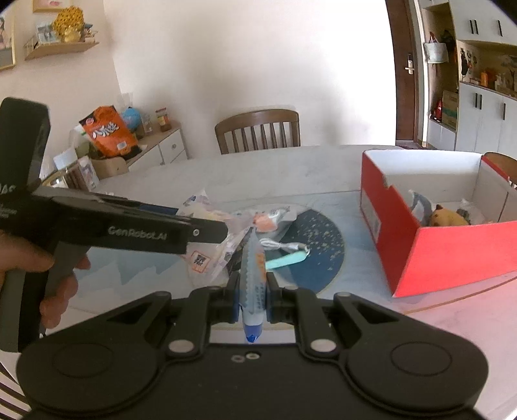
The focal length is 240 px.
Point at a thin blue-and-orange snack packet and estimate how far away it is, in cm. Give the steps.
Position in the image: (255, 278)
Edges: (239, 285), (266, 285)
Span in pixels = 266 - 239 = 27 px
Actual span ≈ 1.4 cm
Distance from the camera = focal length · actual span / span in pixels = 240 · 1.4 / 27 = 12.4 cm
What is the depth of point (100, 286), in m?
0.349
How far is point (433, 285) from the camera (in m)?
0.230
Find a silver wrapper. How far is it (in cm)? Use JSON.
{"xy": [283, 221], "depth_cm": 39.4}
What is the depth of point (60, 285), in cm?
13.1
